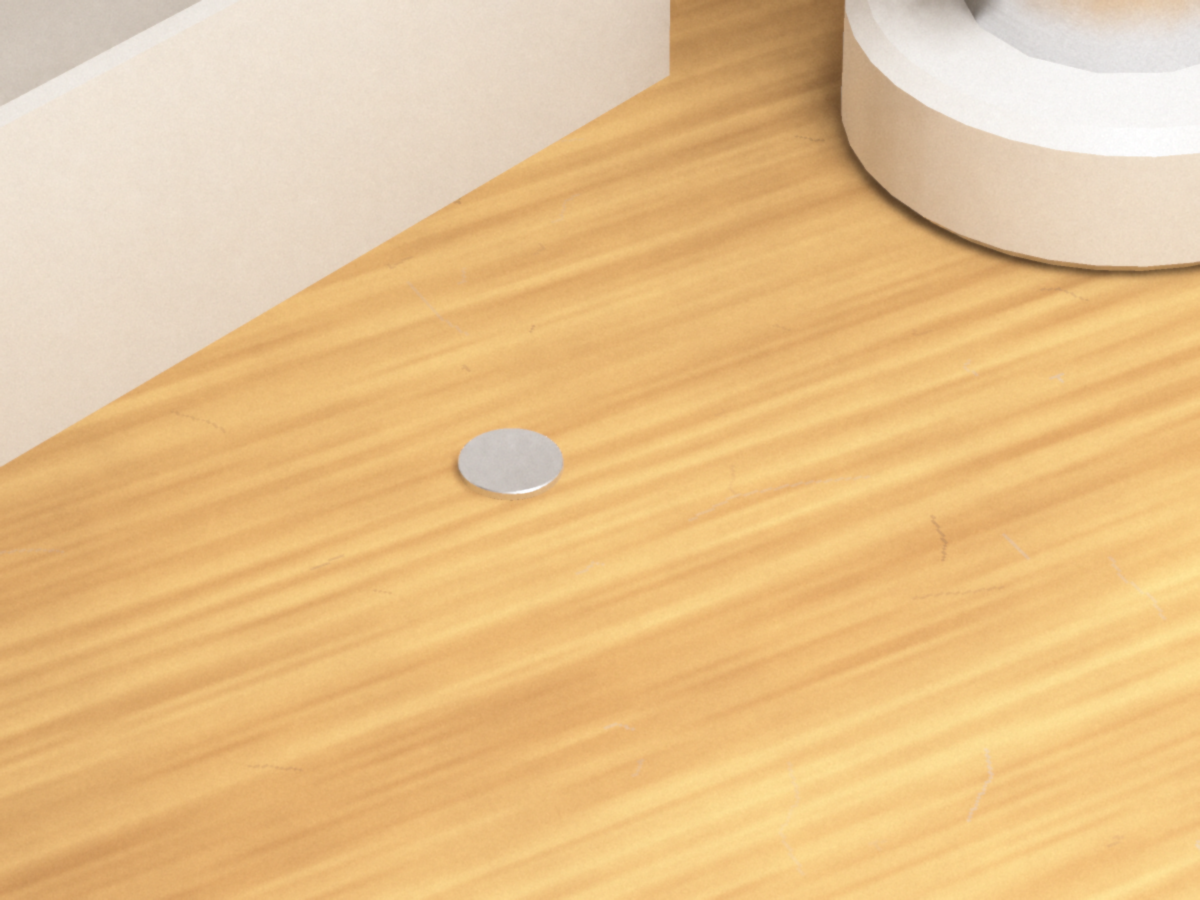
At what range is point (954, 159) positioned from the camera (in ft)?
3.082

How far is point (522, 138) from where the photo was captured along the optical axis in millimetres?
974

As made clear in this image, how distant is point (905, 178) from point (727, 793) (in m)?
0.182

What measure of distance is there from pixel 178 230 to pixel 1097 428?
0.184 metres

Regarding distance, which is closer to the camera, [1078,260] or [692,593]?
[692,593]

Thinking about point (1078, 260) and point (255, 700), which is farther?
point (1078, 260)

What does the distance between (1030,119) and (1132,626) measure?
0.402 feet

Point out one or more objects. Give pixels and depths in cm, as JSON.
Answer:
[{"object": "coin", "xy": [510, 464], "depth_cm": 89.2}]

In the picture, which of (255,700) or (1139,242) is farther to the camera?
(1139,242)

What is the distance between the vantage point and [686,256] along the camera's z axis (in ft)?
3.116

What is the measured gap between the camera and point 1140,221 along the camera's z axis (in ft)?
3.061

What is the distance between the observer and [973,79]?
3.078 feet

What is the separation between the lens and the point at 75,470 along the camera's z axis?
2.933ft

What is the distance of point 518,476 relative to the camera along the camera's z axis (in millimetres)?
889

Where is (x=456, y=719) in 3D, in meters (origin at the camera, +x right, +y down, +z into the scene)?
(-0.026, 0.049, 0.836)

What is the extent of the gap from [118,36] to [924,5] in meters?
0.179

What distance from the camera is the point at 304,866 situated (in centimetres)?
80.6

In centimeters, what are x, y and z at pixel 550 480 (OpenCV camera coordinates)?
(-0.9, 0.6, 88.8)
